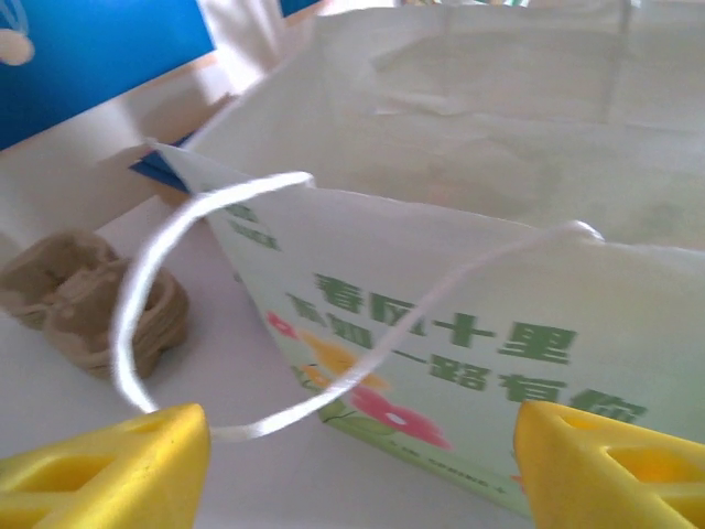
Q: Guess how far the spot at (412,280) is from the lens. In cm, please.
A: 12.6 centimeters from the camera.
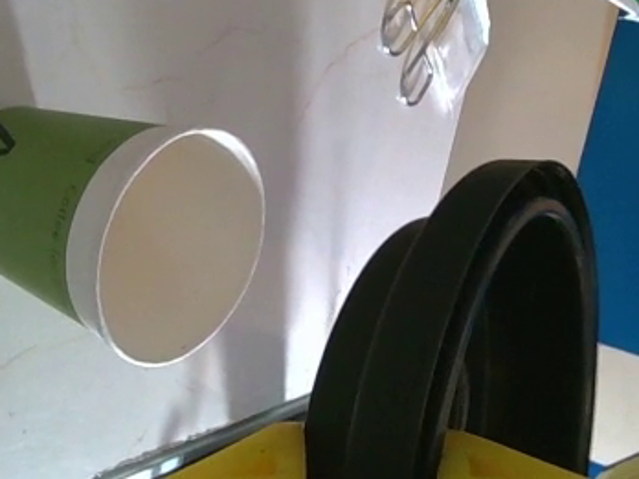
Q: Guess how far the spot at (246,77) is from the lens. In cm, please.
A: 43.8 centimeters from the camera.
